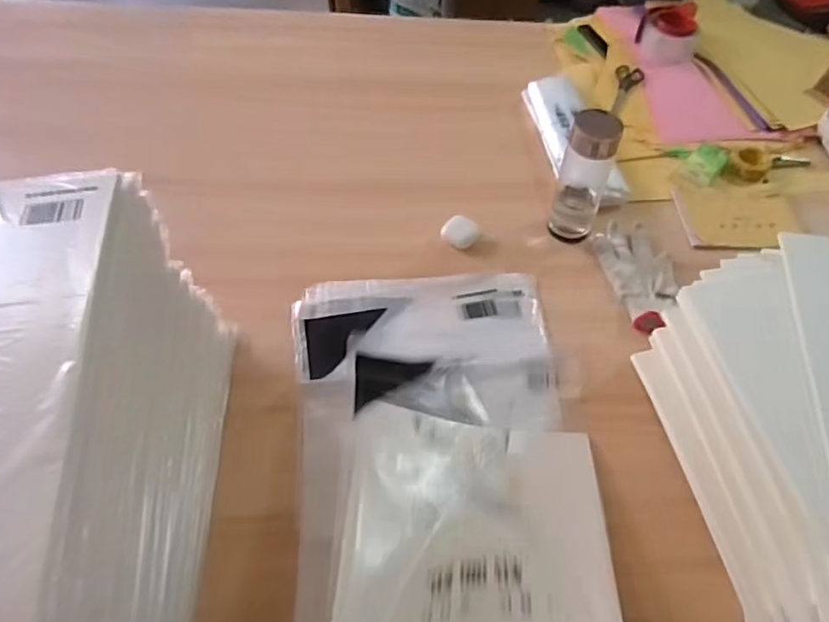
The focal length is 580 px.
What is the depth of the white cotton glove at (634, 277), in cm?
81.5
